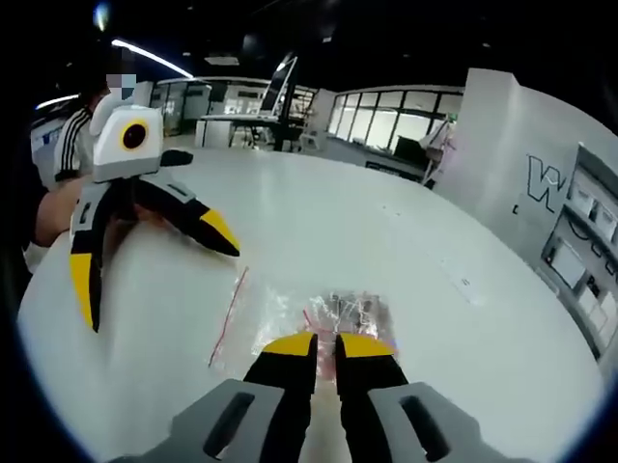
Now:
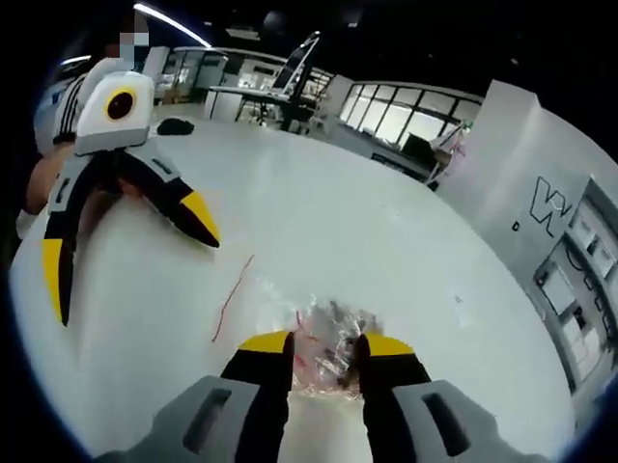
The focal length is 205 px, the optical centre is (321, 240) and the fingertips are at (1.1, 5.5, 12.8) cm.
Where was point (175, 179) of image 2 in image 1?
[191, 200]
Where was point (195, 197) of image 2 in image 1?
[213, 214]
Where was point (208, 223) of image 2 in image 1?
[228, 235]
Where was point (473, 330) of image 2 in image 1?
[484, 307]
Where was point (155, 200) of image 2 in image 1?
[175, 220]
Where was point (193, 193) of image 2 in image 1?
[210, 211]
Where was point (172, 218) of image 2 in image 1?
[192, 235]
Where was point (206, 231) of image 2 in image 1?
[227, 242]
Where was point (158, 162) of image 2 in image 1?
[174, 186]
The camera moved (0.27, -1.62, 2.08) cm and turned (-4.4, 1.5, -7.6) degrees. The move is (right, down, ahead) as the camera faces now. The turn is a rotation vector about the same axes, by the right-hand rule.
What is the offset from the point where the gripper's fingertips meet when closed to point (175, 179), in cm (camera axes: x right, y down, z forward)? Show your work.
Match in image 1: (191, 200)
Lens distortion: too large to triangulate
Depth by eye ≈ 14.2 cm
Right of the camera ≈ -13.0 cm
Down from the camera ≈ -5.4 cm
Offset = (right, down, depth) - fingertips = (-13.0, -5.4, 14.2) - (1.1, 5.5, 12.8) = (-14.1, -10.9, 1.4) cm
If I closed now, would that point be between the fingertips? no
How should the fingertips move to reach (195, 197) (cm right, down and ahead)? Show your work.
Match in image 1: (213, 214)
Lens distortion: too large to triangulate
Depth by eye ≈ 15.0 cm
Right of the camera ≈ -10.9 cm
Down from the camera ≈ -3.8 cm
Offset = (right, down, depth) - fingertips = (-10.9, -3.8, 15.0) - (1.1, 5.5, 12.8) = (-12.0, -9.3, 2.2) cm
If I closed now, would that point be between the fingertips? no
